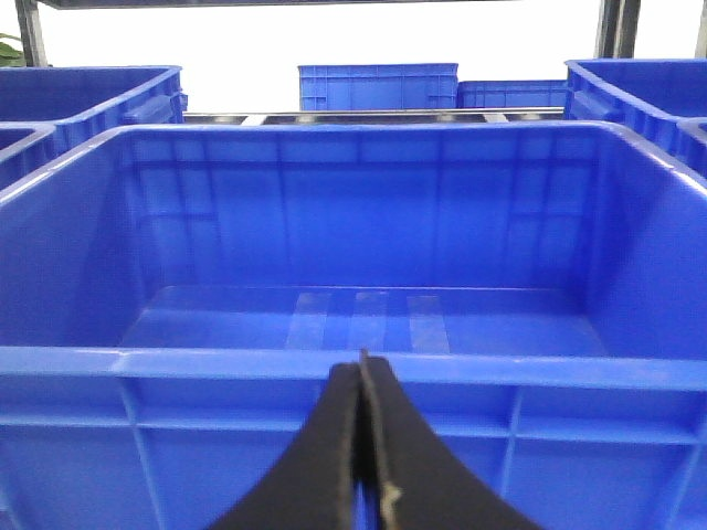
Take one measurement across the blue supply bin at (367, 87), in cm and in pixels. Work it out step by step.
True size: about 41.2 cm
Opposite edges: (301, 88), (456, 85)
Size in pixels = sqrt((456 - 301)^2 + (88 - 85)^2) = 155 px
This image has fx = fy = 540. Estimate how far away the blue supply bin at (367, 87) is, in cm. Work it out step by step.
Depth = focal length * true size / size in pixels = 540 * 41.2 / 155 = 143.5 cm
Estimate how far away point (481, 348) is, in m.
0.454
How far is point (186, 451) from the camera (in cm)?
21.1
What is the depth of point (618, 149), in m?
0.423
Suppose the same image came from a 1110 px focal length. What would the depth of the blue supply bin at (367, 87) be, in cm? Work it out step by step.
Depth = focal length * true size / size in pixels = 1110 * 41.2 / 155 = 295.0 cm
